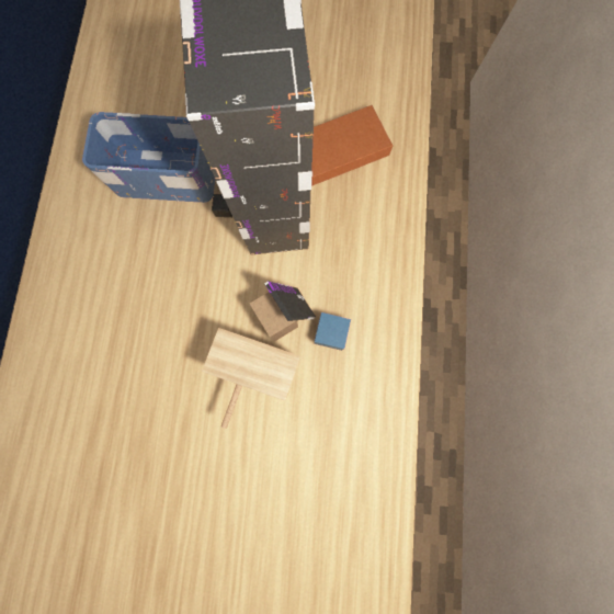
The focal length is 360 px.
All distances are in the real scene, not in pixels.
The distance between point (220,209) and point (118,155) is 16.2cm.
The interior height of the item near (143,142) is 6.7cm.
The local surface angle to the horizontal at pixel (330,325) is 0 deg.
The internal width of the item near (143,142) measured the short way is 6.3cm.
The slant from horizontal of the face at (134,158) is 0 deg.
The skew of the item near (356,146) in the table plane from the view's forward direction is 64 deg.
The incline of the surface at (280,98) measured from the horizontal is 0 deg.
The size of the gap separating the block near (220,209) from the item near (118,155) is 0.8cm.
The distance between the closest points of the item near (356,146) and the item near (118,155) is 9.5cm.
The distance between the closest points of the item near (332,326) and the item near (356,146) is 17.1cm.
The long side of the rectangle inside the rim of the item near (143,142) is 12.3cm.
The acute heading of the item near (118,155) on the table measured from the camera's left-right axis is 4 deg.
